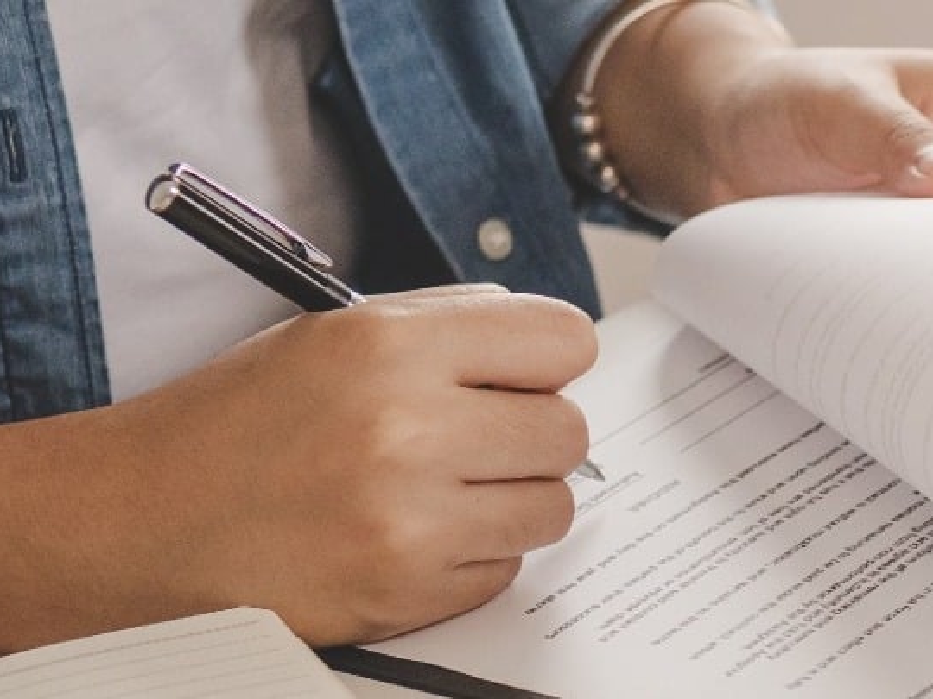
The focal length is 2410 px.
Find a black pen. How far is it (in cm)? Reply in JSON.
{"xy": [258, 245], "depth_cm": 56.0}
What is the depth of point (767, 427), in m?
0.628
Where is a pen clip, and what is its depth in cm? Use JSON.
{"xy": [246, 214], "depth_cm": 56.1}
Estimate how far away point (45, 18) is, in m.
0.663
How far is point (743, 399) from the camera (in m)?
0.646
